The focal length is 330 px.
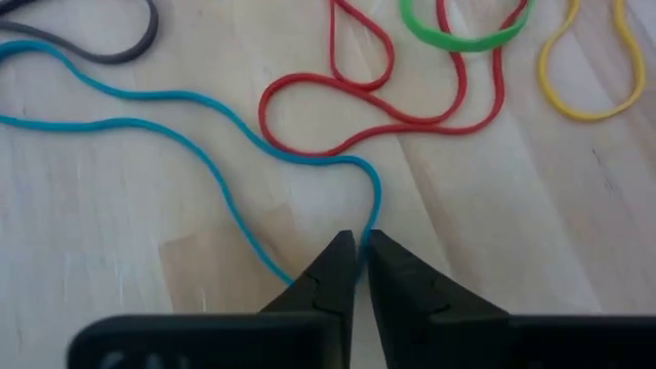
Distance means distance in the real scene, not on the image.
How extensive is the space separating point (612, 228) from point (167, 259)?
0.147 meters

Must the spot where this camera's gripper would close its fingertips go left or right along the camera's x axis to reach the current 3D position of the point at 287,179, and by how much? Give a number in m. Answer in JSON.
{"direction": "left", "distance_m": 0.024}

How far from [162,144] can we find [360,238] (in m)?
0.071

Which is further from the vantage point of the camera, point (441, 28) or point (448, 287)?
point (441, 28)

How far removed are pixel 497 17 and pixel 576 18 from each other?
0.103 ft

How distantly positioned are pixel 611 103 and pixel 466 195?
2.61 inches

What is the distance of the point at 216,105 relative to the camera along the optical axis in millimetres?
110

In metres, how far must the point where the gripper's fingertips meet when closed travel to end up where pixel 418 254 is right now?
0.019

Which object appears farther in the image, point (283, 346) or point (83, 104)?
point (83, 104)

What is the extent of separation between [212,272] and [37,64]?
0.091m

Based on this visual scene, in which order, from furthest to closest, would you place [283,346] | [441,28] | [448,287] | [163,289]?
1. [441,28]
2. [163,289]
3. [448,287]
4. [283,346]

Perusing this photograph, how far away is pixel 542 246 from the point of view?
109 mm

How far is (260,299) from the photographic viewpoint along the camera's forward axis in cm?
10.1

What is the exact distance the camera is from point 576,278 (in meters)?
0.108

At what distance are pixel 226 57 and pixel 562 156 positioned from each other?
0.122 meters

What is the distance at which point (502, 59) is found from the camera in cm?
12.1

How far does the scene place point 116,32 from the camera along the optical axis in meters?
0.112

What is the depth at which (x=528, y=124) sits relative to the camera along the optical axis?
4.59 inches

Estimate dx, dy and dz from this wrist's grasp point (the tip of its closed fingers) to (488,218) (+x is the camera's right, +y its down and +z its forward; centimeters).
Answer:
(4.2, -0.9, 0.0)

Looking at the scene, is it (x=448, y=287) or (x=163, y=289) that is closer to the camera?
(x=448, y=287)

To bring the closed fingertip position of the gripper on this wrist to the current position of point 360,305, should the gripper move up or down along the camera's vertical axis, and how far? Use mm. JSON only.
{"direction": "down", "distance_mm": 17}

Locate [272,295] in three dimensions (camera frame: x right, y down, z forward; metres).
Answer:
(-0.018, 0.033, 0.101)

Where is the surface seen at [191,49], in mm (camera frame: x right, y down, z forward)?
(-48, -48, 114)

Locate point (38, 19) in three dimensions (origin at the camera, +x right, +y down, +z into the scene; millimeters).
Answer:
(-98, -56, 111)

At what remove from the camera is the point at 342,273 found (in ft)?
0.246

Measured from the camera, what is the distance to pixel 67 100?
0.354 feet

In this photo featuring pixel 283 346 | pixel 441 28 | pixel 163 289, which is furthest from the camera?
pixel 441 28
